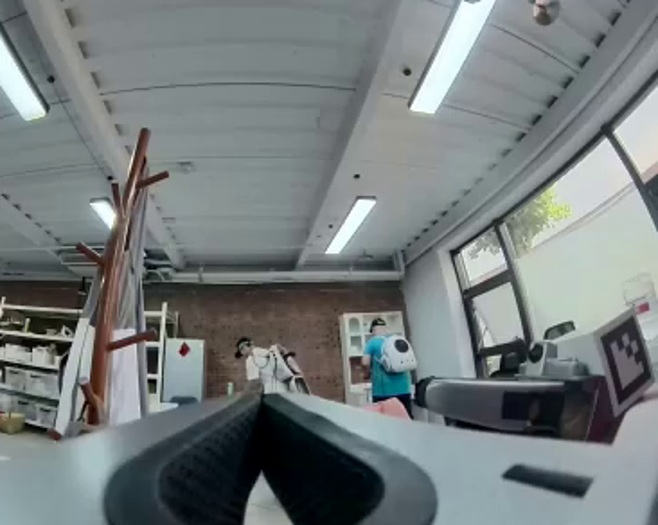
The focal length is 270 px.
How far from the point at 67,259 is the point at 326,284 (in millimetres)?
4094

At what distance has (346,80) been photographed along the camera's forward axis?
173.0cm

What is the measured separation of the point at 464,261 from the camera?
4.10m

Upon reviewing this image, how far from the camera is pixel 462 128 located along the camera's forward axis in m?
2.30

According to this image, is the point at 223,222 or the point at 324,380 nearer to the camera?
the point at 223,222

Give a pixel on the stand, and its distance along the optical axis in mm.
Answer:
(123,284), 492 mm

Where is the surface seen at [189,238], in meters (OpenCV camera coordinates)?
(-1.891, -0.345, 3.375)

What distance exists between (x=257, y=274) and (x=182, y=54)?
121.53 inches

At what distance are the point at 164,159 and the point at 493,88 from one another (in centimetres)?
283.1

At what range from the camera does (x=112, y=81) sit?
123.3 centimetres

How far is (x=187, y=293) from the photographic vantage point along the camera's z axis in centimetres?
377.0

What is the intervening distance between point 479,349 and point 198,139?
14.102ft

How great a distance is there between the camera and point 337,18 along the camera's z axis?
1.31m

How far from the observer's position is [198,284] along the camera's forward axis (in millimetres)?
3878

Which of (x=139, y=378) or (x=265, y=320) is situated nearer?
(x=139, y=378)

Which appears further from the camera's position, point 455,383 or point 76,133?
point 76,133

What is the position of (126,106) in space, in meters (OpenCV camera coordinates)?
(-1.391, -1.157, 1.442)

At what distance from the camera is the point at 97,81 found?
3.892 ft
